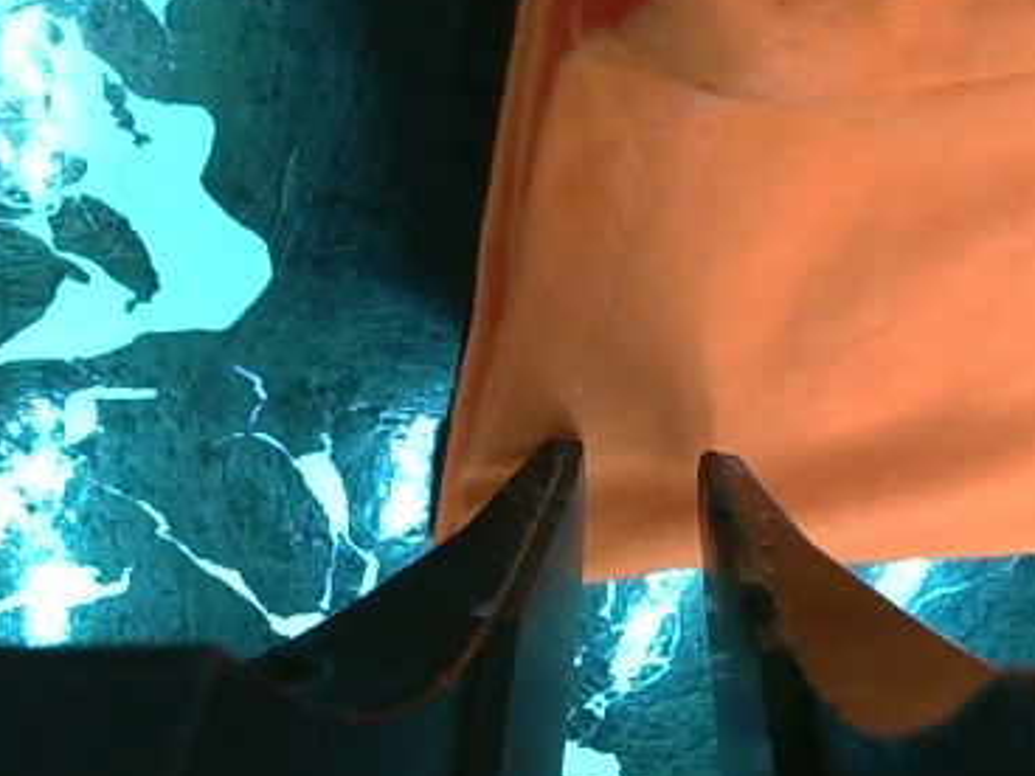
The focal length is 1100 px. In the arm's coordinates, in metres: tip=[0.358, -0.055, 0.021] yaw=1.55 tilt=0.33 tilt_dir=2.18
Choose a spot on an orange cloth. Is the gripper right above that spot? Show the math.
Orange cloth: pixel (1027, 122)
Spot straight below the gripper: (635, 459)
Offset right in the picture: about 0.048 m
Offset up in the picture: about 0.047 m
Picture right, in the arm's axes = (cos(yaw), sin(yaw)) = (cos(1.55), sin(1.55)) = (0.021, 1.000)
Picture up, in the arm's axes = (-sin(yaw), cos(yaw)) = (-1.000, 0.021)
Move = offset right * picture right + offset up * picture up = 0.048 * (0.021, 1.000) + 0.047 * (-1.000, 0.021) = (-0.046, 0.049) m
New position = tip + move = (0.358, -0.055) + (-0.046, 0.049) = (0.312, -0.006) m
Length of the move = sqrt((-0.046)^2 + 0.049^2) = 0.067 m
Lined up (within 0.02 m)? 0.067 >= 0.02, so no
